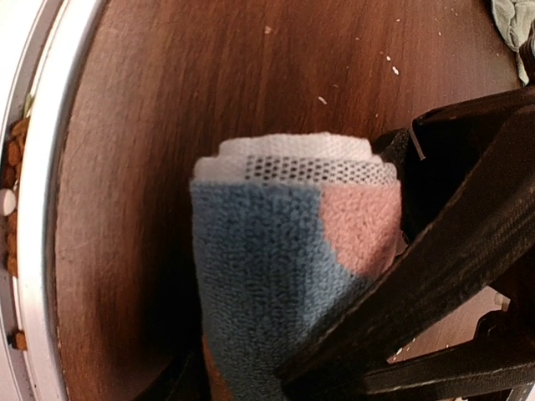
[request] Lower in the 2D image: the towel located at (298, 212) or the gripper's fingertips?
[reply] the gripper's fingertips
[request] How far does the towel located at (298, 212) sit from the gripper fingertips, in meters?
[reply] about 0.068 m
